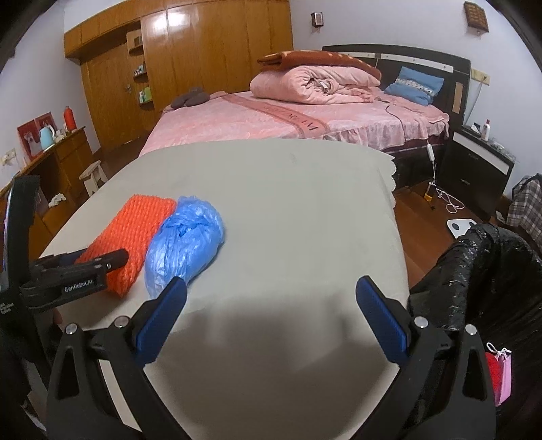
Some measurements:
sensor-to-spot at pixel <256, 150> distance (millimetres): 365
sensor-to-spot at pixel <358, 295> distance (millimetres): 105
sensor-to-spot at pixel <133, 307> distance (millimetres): 150
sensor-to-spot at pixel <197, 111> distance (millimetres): 1151
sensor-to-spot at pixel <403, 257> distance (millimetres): 178
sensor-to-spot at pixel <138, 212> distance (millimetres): 232
